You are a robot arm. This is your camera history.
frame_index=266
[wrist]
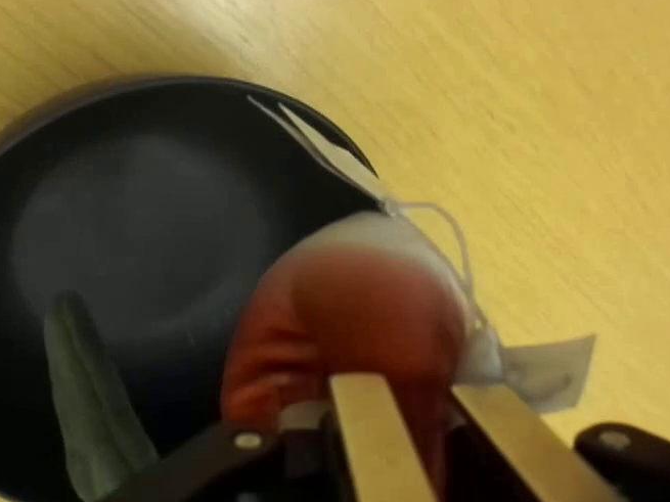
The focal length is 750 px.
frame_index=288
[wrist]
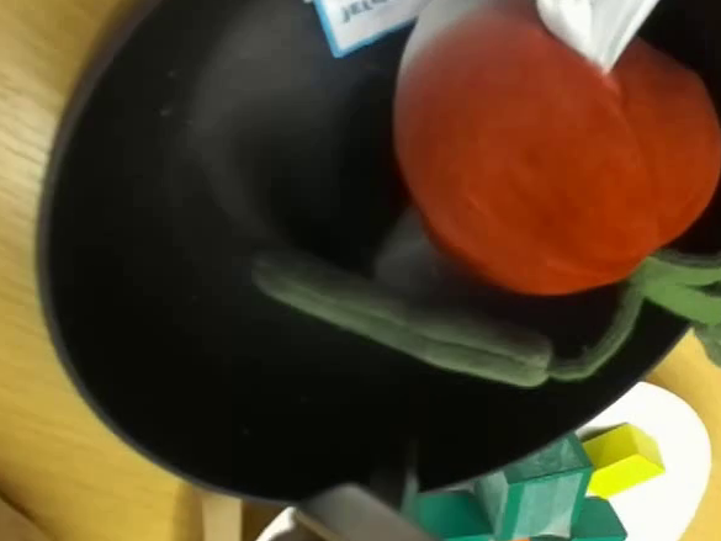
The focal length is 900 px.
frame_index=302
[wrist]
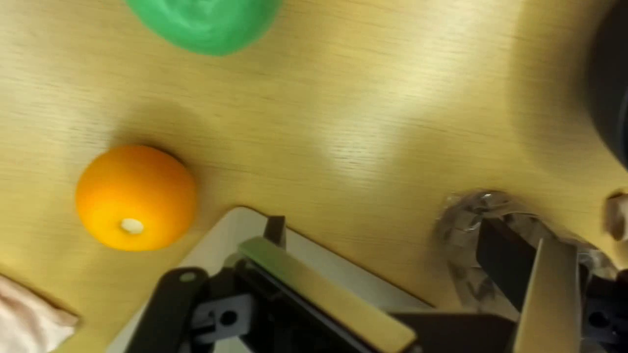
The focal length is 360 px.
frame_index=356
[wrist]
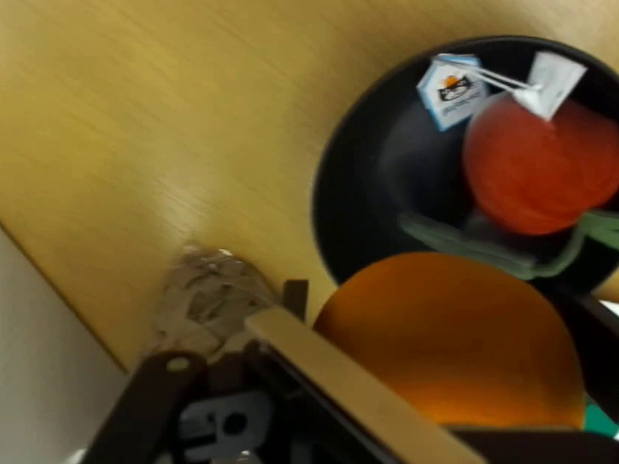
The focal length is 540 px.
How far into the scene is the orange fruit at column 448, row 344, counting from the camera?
about 11.8 cm
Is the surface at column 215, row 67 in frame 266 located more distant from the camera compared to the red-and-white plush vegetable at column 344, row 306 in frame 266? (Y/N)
Y
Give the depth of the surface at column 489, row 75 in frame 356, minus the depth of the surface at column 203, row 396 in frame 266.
-4.9 cm
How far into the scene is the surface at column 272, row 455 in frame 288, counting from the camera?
about 25.5 cm
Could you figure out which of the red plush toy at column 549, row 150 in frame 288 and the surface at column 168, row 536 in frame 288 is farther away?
the surface at column 168, row 536 in frame 288
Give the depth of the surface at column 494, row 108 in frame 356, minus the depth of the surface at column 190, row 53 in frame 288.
4.5 cm
